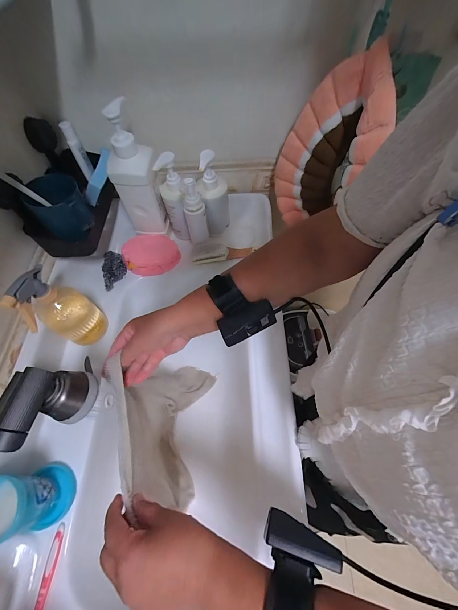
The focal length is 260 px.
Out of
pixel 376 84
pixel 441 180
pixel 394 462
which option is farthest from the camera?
pixel 376 84

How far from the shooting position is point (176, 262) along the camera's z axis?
0.62 m

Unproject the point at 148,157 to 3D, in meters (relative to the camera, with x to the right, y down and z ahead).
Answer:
(-0.150, -0.275, 0.482)

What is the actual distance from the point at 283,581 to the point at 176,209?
57.4cm

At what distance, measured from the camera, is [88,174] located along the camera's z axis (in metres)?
0.58

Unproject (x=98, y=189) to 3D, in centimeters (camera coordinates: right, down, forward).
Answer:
(-26.7, -23.6, 52.8)

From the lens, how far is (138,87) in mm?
500

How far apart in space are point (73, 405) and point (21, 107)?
564 mm

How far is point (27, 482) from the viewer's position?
36.3cm

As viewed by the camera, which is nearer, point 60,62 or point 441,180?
point 441,180

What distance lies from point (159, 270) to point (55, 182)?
9.79 inches

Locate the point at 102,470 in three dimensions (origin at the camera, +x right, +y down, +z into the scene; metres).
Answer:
(-0.223, 0.293, 0.456)

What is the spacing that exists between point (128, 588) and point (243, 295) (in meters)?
0.30

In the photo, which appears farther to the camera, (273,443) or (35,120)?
(35,120)

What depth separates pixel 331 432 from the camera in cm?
27.4

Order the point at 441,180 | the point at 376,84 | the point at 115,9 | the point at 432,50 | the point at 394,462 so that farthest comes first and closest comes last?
the point at 115,9, the point at 432,50, the point at 376,84, the point at 394,462, the point at 441,180

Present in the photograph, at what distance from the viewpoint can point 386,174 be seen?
220 millimetres

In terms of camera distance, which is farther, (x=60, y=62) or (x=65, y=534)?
(x=60, y=62)

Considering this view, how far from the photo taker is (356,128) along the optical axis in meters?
0.41

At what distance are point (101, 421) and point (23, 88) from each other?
24.77 inches

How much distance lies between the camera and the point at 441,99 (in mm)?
177

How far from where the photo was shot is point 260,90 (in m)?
0.48

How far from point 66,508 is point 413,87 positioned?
0.91m
